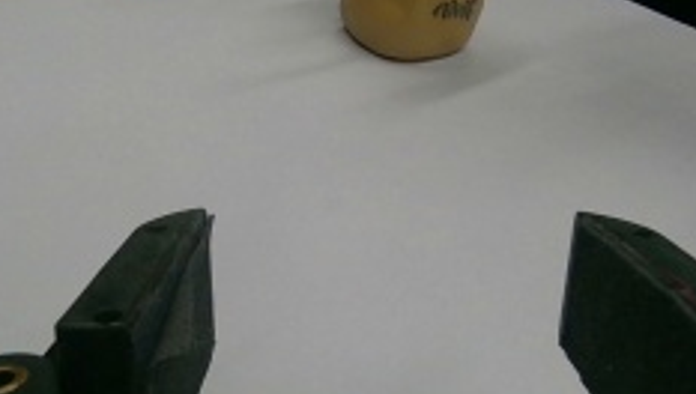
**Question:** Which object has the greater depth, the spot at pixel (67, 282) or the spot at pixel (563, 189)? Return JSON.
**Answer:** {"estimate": "spot at pixel (563, 189)"}

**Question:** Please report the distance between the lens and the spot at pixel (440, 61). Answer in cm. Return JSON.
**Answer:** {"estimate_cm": 39.8}

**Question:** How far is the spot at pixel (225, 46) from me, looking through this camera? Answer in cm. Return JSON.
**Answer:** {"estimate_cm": 36.4}

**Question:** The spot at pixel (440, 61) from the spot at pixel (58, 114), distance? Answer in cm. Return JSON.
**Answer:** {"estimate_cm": 22.2}

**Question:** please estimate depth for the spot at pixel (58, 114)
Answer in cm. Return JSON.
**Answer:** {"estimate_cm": 28.3}

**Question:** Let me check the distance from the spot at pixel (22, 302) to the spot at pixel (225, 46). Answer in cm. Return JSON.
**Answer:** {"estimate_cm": 20.6}

